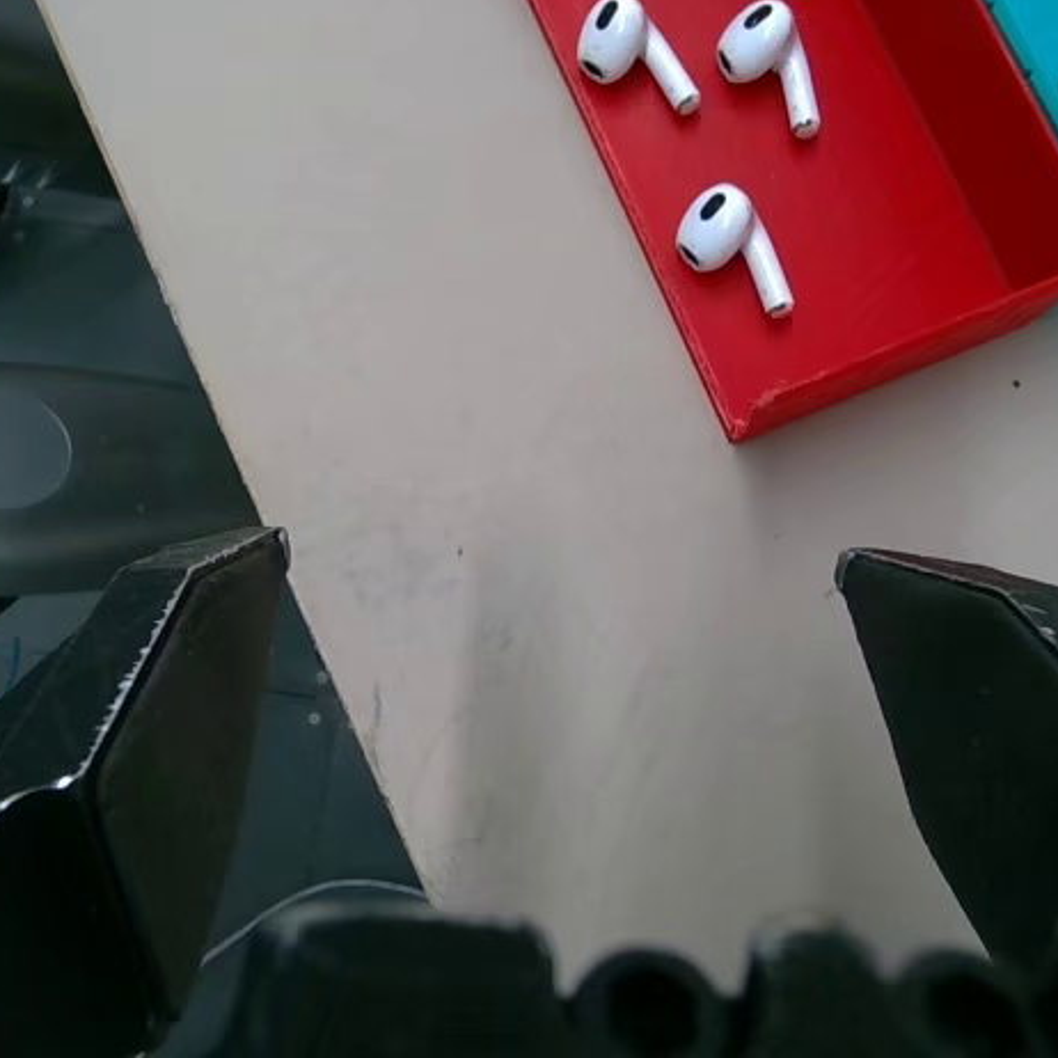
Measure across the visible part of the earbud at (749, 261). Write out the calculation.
Physical span ≈ 3.0 cm
Edges: (691, 203), (793, 305)
Span in pixels = √((793 - 691)² + (305 - 203)²) = 144 px
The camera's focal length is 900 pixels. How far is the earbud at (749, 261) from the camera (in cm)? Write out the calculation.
Distance from the camera = focal length · physical span / span in pixels = 900 · 3.0 / 144 = 18.8 cm
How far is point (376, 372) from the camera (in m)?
0.20
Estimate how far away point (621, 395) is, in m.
0.19
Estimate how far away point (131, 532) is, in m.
0.38
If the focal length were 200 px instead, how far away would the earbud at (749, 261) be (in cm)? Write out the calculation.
Distance from the camera = focal length · physical span / span in pixels = 200 · 3.0 / 144 = 4.2 cm
